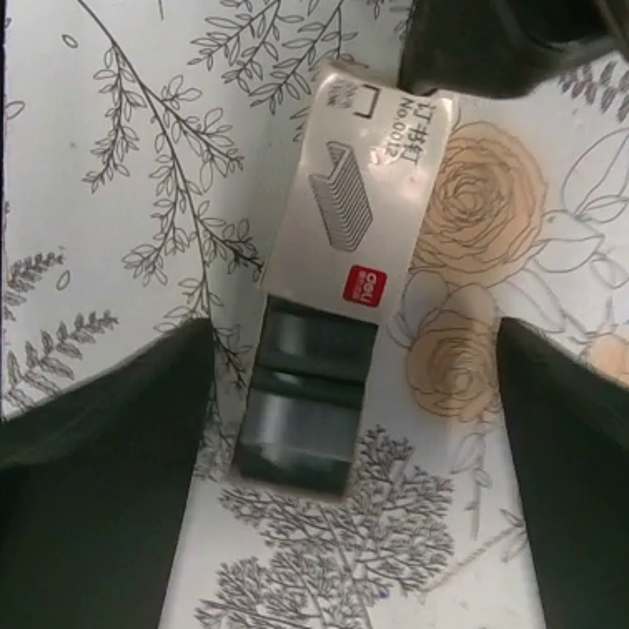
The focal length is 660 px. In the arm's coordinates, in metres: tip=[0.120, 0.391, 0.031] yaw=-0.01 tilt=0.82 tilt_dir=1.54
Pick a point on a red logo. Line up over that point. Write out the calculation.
Red logo: at (365, 287)
Going straight down, the gripper lands at: (353, 332)
Error right in the picture ≈ 0.002 m
Error up in the picture ≈ 0.011 m
Picture right, in the arm's axes = (cos(yaw), sin(yaw)) = (cos(-0.01), sin(-0.01)) = (1.000, -0.010)
Picture up, in the arm's axes = (-sin(yaw), cos(yaw)) = (0.010, 1.000)
Move = error right × picture right + error up × picture up = 0.002 × (1.000, -0.010) + 0.011 × (0.010, 1.000) = (0.002, 0.011) m
Target = tip + move = (0.120, 0.391) + (0.002, 0.011) = (0.122, 0.402) m
Distance to move = √(0.002² + 0.011²) = 0.011 m
Lined up already (within 0.02 m)? 0.011 < 0.02, so yes
